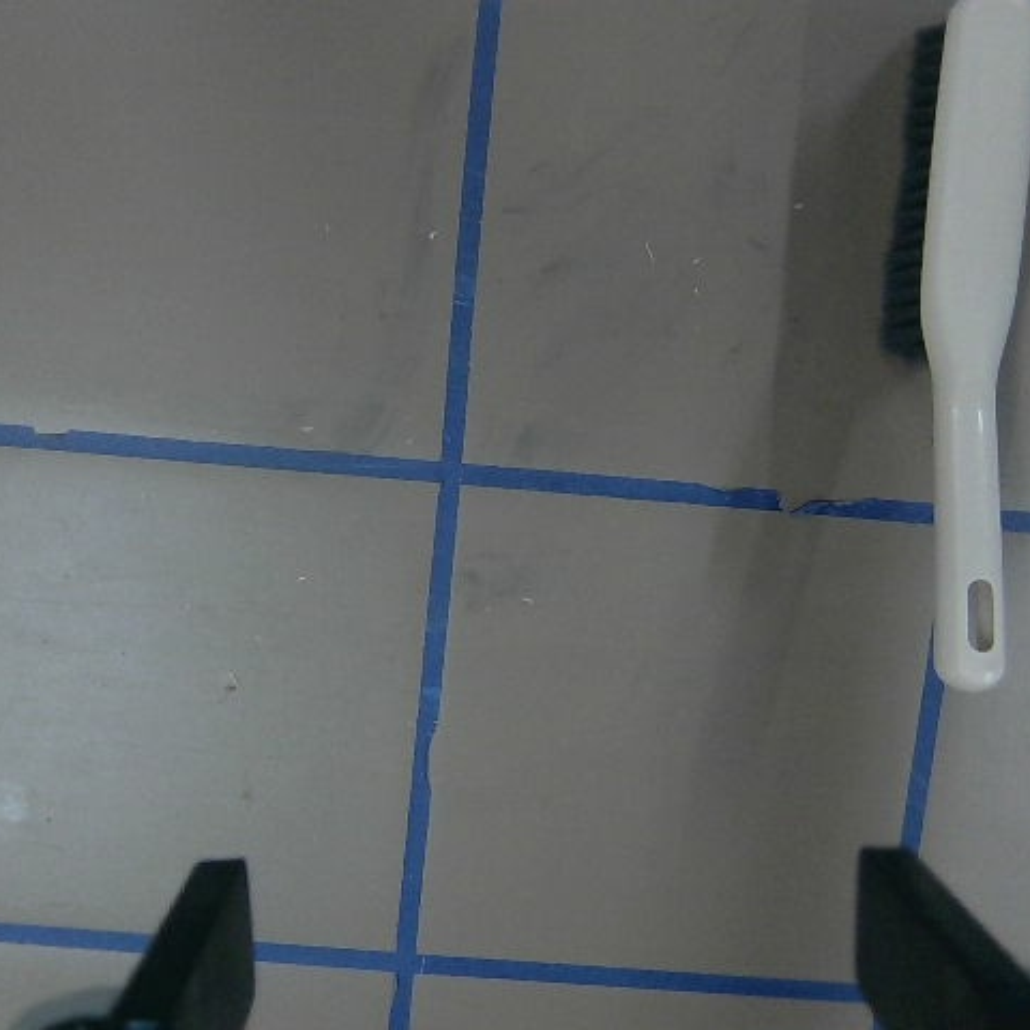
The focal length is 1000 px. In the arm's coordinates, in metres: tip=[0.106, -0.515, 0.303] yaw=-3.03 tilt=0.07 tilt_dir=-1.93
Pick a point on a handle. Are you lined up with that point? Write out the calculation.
Handle: at (970, 595)
Where the gripper would land: (484, 614)
Offset right in the picture ≈ 0.185 m
Offset up in the picture ≈ 0.015 m
Picture right, in the arm's axes = (cos(yaw), sin(yaw)) = (cos(-3.03), sin(-3.03)) = (-0.994, -0.111)
Picture up, in the arm's axes = (-sin(yaw), cos(yaw)) = (0.111, -0.994)
Move = offset right × picture right + offset up × picture up = 0.185 × (-0.994, -0.111) + 0.015 × (0.111, -0.994) = (-0.182, -0.035) m
Target = tip + move = (0.106, -0.515) + (-0.182, -0.035) = (-0.076, -0.550) m
Distance to move = √((-0.182)² + (-0.035)²) = 0.185 m
Lined up (within 0.02 m)? 0.185 ≥ 0.02, so no
